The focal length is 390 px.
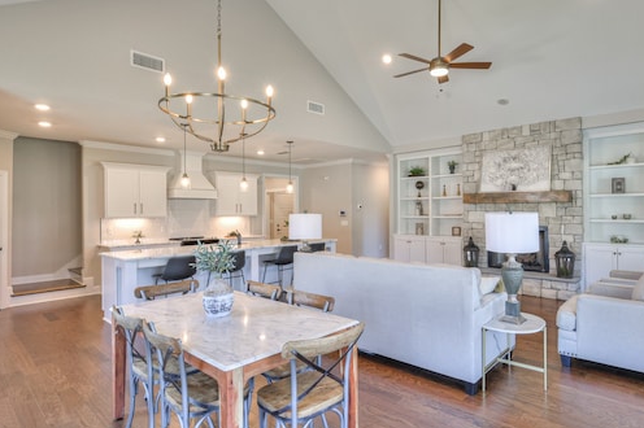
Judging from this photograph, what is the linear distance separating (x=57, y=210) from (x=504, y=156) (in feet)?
27.6

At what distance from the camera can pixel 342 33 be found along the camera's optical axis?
6121 millimetres

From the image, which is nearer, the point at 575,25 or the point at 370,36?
the point at 575,25

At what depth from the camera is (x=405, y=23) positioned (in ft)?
18.2

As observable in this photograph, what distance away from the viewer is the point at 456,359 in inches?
120

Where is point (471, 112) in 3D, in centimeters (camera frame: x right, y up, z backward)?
(268, 181, -676)

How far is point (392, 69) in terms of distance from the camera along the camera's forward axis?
6456 millimetres

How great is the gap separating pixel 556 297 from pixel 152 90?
21.6 ft

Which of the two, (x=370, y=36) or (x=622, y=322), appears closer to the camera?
(x=622, y=322)

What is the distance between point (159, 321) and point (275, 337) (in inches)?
33.5

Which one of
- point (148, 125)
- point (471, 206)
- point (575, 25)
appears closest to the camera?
point (575, 25)

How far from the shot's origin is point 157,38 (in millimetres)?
5012

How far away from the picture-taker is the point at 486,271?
266 inches

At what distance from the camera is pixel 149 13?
4.87 meters

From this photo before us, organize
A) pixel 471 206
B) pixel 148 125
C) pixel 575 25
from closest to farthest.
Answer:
1. pixel 575 25
2. pixel 148 125
3. pixel 471 206

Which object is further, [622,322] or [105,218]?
[105,218]

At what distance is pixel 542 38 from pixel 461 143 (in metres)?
2.57

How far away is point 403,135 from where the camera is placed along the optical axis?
811 centimetres

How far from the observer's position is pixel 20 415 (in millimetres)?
2901

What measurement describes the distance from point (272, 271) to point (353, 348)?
15.1ft

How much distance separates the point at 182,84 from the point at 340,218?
5200 millimetres

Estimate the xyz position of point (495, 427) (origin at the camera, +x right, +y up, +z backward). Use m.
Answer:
(1.15, -1.41, -2.51)

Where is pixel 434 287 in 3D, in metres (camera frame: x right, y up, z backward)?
(0.93, -0.60, -3.15)
